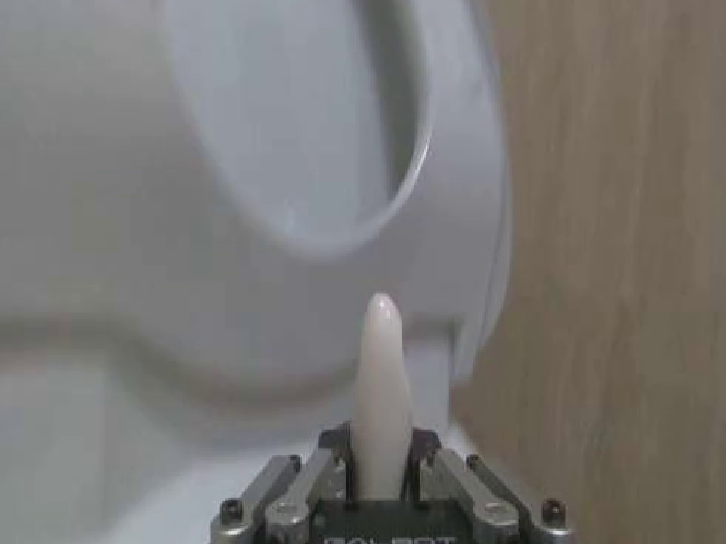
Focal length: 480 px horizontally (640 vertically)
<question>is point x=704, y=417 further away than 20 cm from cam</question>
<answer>yes</answer>
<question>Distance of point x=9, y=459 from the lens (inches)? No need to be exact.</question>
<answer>8 in</answer>
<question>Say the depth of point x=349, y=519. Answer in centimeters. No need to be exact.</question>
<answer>13 cm</answer>
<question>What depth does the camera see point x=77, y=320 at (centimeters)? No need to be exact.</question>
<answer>22 cm</answer>
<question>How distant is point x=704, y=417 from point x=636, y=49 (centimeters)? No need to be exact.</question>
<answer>35 cm</answer>
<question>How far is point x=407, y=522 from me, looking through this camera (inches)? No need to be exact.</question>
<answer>5 in</answer>
